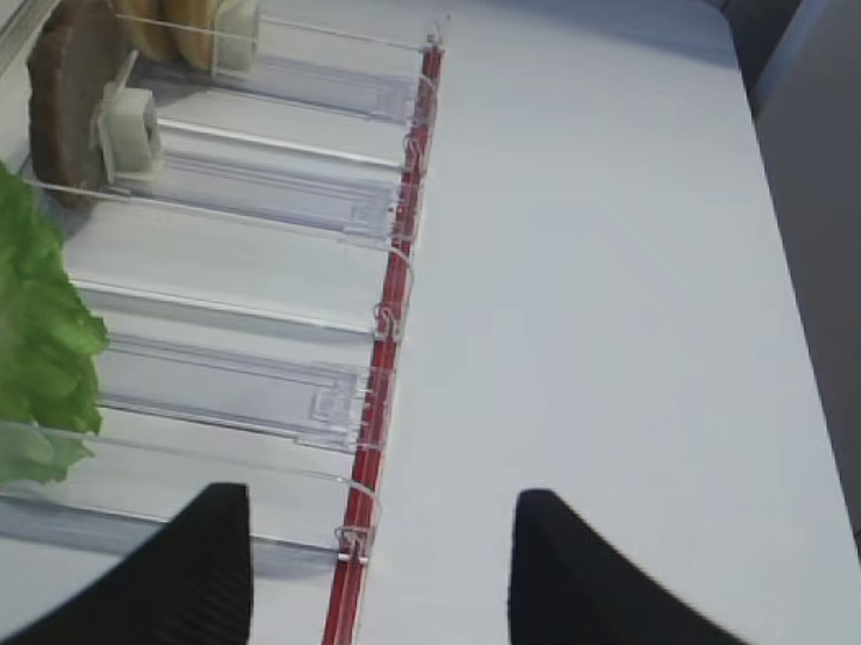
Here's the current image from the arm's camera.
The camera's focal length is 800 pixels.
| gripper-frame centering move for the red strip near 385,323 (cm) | left 0.1, down 4.9 |
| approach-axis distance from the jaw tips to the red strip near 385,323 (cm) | 24.0 |
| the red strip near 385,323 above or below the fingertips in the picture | above |
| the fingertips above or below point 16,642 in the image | above |
